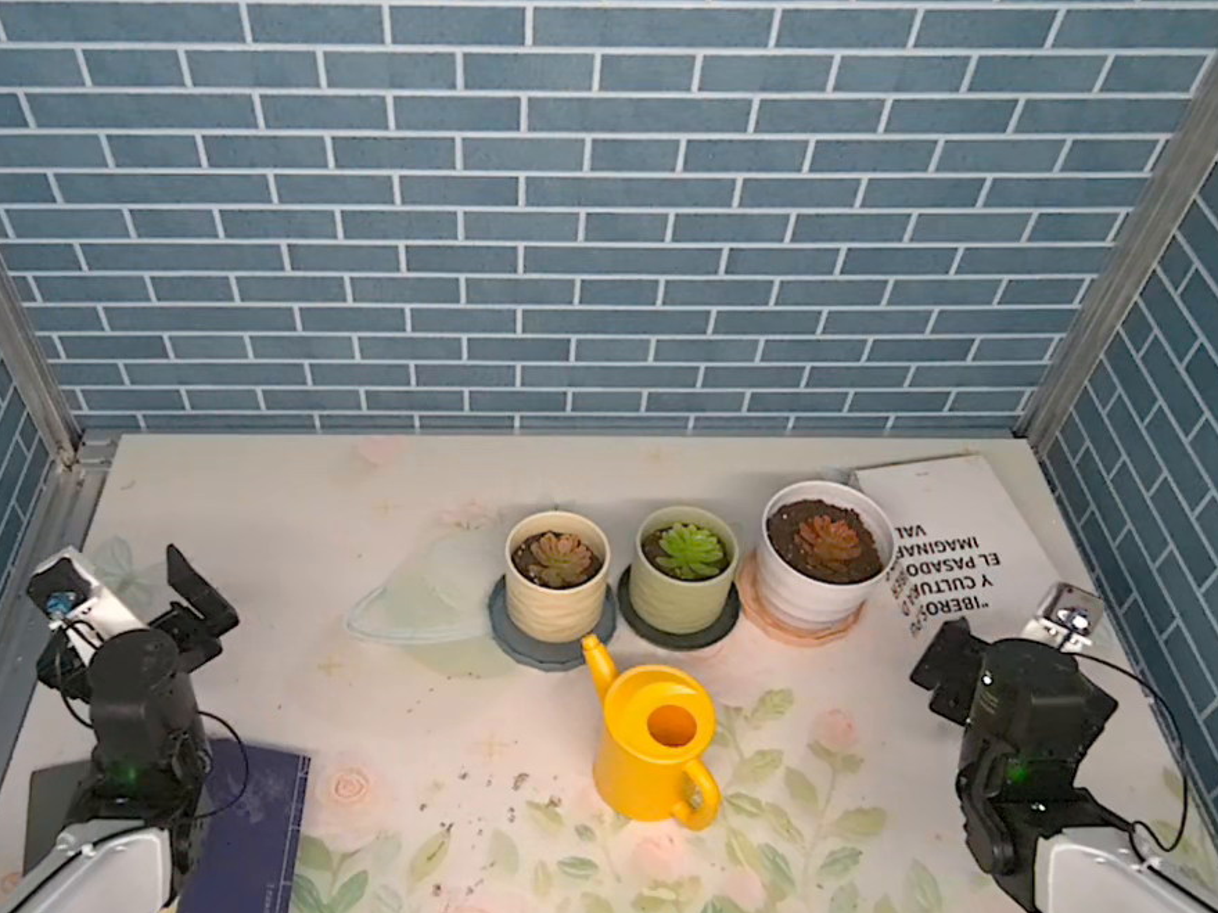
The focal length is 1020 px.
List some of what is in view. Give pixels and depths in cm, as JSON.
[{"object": "cream pot with succulent", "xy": [559, 554], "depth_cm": 101.0}, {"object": "pink saucer", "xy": [807, 636], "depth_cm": 104.1}, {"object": "green pot with succulent", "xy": [685, 557], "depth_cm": 101.3}, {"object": "white pot with red succulent", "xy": [826, 552], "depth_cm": 99.7}, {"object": "dark grey saucer", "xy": [548, 654], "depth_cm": 101.2}, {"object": "dark green saucer", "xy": [628, 614], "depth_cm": 105.4}]
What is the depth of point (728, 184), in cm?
101.3
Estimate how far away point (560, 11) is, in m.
0.883
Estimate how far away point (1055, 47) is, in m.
0.922
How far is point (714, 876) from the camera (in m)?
0.895
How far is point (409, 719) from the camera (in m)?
0.992
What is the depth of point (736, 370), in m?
1.199
